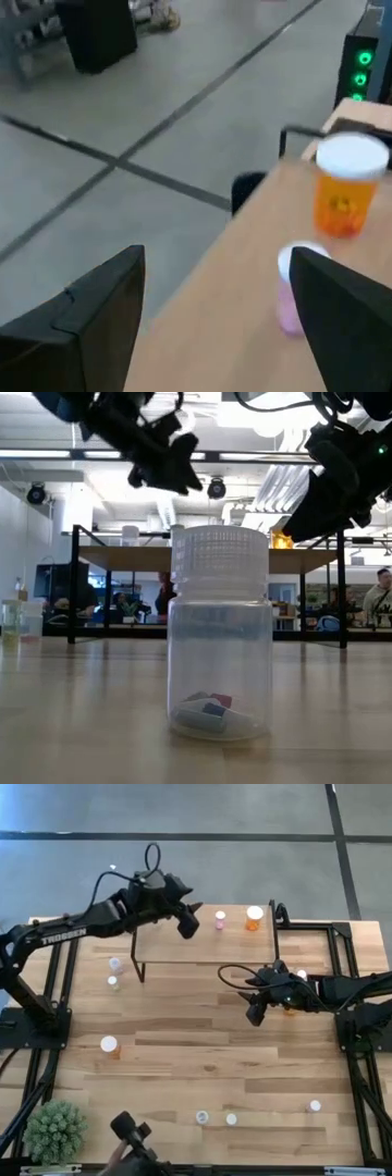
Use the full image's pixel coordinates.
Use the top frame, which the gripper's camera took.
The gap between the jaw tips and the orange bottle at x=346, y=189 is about 16.1 cm.
